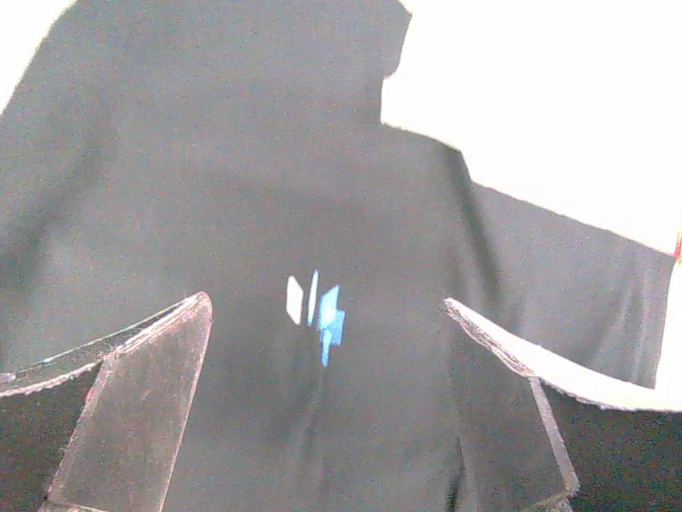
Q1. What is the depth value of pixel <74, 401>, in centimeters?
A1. 7.4 cm

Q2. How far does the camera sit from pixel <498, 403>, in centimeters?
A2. 9.3 cm

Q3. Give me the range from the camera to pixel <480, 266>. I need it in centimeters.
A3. 36.6 cm

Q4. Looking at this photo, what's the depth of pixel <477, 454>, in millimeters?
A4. 107 mm

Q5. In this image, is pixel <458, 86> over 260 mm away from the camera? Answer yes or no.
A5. Yes

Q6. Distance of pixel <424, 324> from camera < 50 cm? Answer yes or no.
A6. Yes

